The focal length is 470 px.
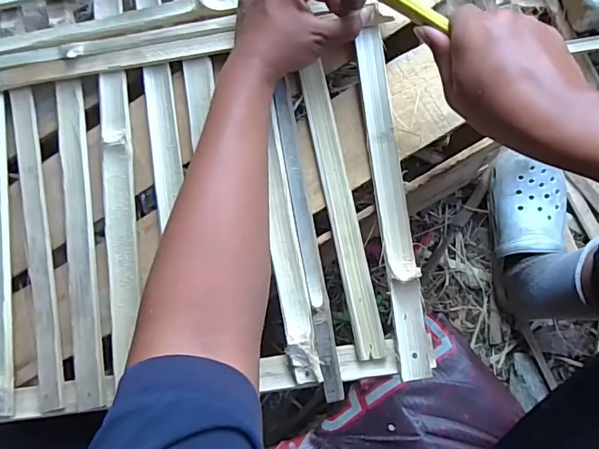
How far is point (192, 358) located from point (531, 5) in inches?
29.79

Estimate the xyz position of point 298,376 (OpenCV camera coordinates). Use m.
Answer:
(0.001, 0.145, 0.460)

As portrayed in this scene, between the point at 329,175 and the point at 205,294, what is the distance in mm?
178

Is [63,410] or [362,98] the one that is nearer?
[362,98]

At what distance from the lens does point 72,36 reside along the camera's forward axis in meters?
0.509

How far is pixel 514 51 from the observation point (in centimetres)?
29.6

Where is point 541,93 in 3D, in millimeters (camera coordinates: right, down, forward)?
(156, -85, 284)

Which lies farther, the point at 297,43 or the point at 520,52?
the point at 297,43

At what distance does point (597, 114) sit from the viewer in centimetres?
26.9

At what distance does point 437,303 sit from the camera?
770 millimetres

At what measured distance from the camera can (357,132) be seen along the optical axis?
18.21 inches

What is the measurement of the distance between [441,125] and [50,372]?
0.463 metres

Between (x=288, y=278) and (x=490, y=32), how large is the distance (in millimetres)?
283

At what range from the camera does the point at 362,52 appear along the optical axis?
0.447m

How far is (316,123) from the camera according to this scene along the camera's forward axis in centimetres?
46.0

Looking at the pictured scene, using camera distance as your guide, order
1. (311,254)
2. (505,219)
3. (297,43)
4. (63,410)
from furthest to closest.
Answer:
(505,219), (63,410), (311,254), (297,43)

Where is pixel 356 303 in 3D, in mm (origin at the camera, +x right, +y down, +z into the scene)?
(56, 75, 451)

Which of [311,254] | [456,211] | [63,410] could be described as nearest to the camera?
[311,254]

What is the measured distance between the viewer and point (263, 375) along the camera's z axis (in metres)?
0.476

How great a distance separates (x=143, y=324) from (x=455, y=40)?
299 millimetres

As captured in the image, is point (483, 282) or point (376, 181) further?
point (483, 282)

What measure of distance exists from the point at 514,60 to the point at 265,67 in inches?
8.21

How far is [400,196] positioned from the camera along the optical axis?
0.441 m
